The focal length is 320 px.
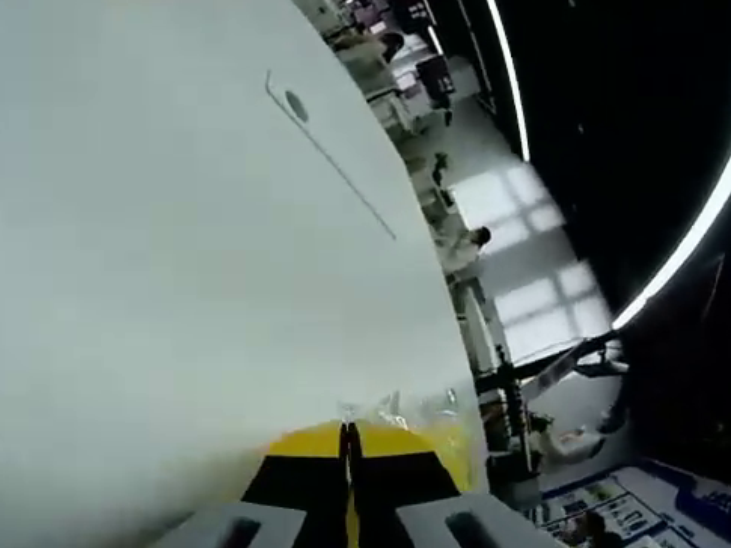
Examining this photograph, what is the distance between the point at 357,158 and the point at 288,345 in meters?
0.37

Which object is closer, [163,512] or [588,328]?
[163,512]

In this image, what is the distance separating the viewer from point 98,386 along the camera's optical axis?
0.07 metres

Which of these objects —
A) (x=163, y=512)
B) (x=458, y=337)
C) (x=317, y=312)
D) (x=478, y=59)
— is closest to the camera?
(x=163, y=512)

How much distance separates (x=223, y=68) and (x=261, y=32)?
16.9 cm

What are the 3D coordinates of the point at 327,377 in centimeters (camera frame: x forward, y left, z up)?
(18.5, 2.2, -6.2)

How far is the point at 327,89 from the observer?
46.9 cm

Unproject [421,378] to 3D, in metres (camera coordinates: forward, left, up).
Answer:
(0.358, -0.066, -0.122)

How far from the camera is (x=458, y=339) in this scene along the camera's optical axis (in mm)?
752

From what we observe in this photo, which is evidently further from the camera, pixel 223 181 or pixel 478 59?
pixel 478 59

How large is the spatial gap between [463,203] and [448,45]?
10.898ft

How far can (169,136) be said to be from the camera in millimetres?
125

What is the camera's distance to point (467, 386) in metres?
0.67

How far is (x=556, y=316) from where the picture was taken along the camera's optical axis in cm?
416.1

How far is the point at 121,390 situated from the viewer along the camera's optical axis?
0.07 meters

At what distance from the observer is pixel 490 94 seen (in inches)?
212.66

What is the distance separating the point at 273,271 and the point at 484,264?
5.04 meters

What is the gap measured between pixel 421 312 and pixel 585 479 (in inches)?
182.83

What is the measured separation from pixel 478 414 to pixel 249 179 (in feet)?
2.41

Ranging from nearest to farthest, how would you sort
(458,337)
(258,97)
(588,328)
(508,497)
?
(258,97)
(458,337)
(508,497)
(588,328)

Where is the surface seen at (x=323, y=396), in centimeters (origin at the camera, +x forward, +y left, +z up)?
(17.2, 2.4, -7.0)

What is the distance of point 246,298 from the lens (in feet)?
0.48

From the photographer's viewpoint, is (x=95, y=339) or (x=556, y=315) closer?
(x=95, y=339)
